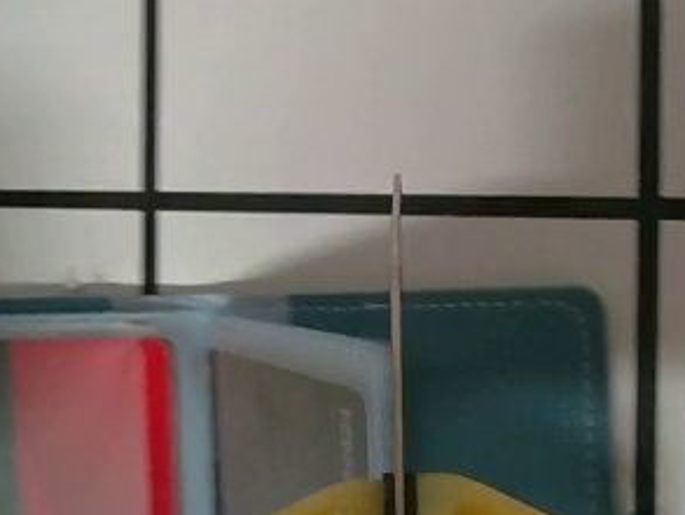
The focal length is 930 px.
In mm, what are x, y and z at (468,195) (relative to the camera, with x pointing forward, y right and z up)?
(169, 23, 12)

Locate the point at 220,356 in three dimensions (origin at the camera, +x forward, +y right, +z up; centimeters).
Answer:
(18.8, -2.4, -2.0)

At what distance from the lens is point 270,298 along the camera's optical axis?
185mm

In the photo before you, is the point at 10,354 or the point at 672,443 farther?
the point at 10,354

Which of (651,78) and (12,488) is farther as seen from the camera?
(12,488)

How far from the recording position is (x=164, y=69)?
0.623ft

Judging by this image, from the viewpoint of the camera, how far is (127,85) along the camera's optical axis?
0.634ft

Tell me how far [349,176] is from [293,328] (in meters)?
0.032

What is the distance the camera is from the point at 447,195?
17.1 cm

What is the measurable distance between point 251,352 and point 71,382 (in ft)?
0.125

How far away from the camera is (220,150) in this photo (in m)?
0.187

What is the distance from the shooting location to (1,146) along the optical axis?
0.675 feet

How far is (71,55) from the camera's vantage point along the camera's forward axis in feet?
0.649

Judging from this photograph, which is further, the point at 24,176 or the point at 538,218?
the point at 24,176

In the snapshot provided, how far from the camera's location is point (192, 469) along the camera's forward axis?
7.30 inches
